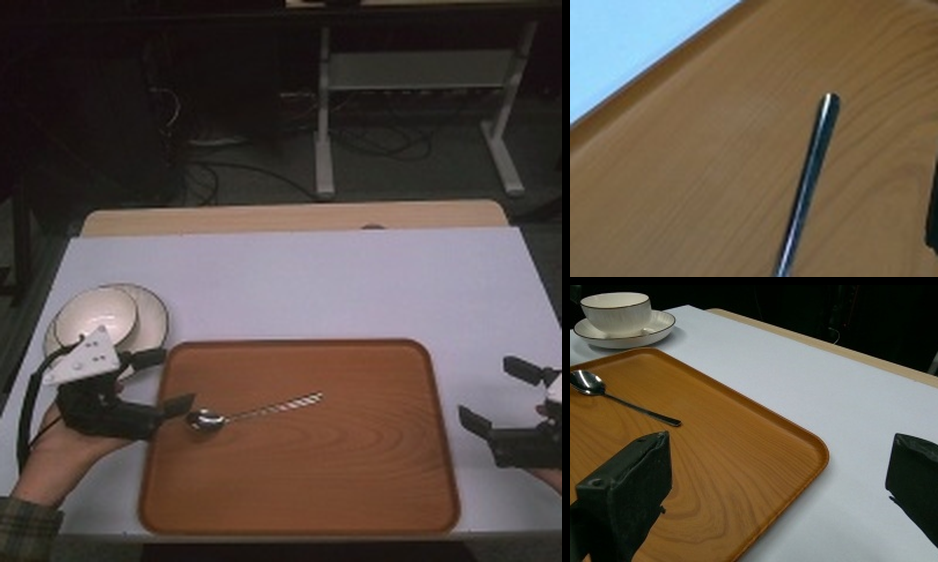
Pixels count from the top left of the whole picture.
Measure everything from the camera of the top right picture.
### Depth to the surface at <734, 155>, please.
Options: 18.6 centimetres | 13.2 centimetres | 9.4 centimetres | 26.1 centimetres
26.1 centimetres

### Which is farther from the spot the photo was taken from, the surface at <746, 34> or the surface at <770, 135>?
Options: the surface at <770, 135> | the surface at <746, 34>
the surface at <746, 34>

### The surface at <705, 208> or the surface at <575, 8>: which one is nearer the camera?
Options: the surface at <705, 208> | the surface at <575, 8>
the surface at <705, 208>

